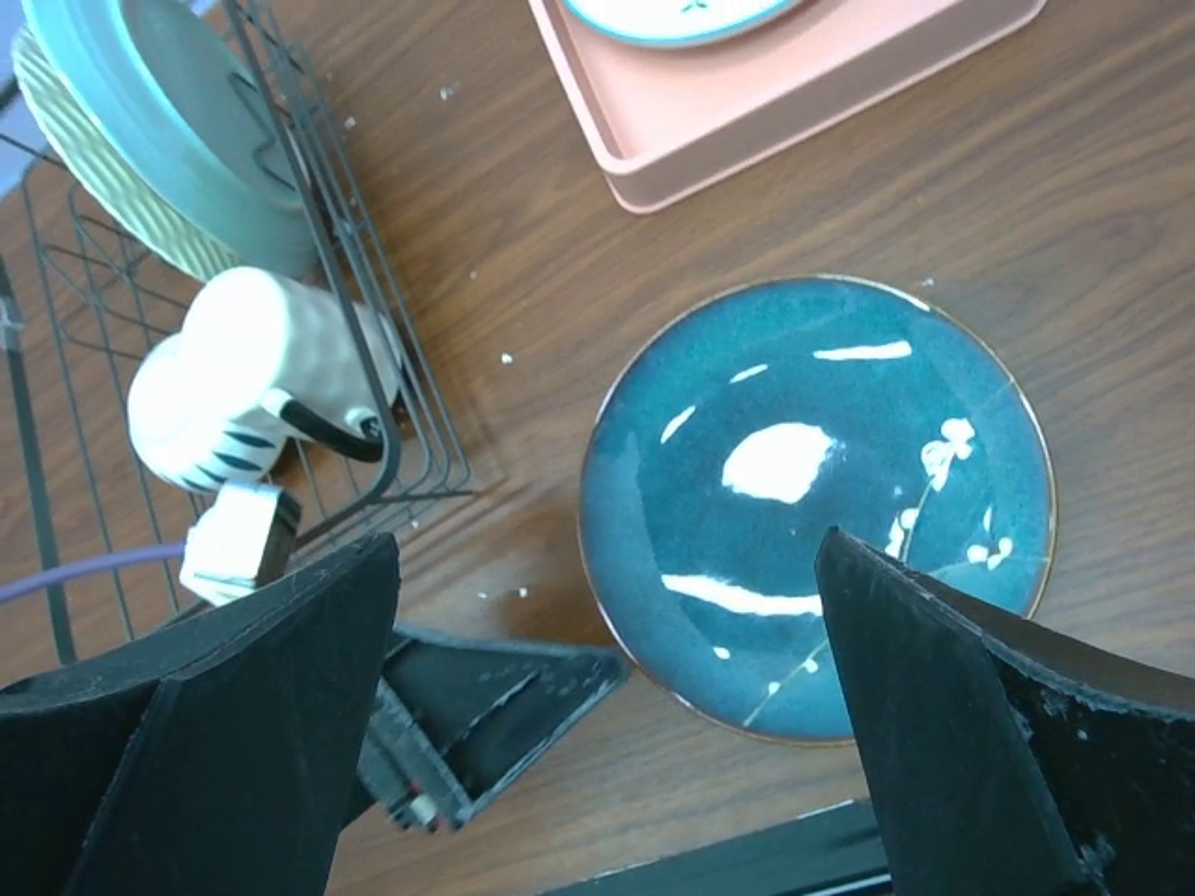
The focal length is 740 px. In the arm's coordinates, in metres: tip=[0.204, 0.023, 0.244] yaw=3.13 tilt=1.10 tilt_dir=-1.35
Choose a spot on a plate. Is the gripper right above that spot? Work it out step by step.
Plate: at (798, 409)
Where the gripper would land: (802, 570)
Offset right in the picture ≈ 0.002 m
Offset up in the picture ≈ 0.077 m
Picture right, in the arm's axes = (cos(yaw), sin(yaw)) = (cos(3.13), sin(3.13)) = (-1.000, 0.012)
Picture up, in the arm's axes = (-sin(yaw), cos(yaw)) = (-0.012, -1.000)
Move = offset right × picture right + offset up × picture up = 0.002 × (-1.000, 0.012) + 0.077 × (-0.012, -1.000) = (-0.003, -0.077) m
Target = tip + move = (0.204, 0.023) + (-0.003, -0.077) = (0.201, -0.054) m
Distance to move = √((-0.003)² + (-0.077)²) = 0.077 m
Lined up (within 0.02 m)? 0.077 ≥ 0.02, so no
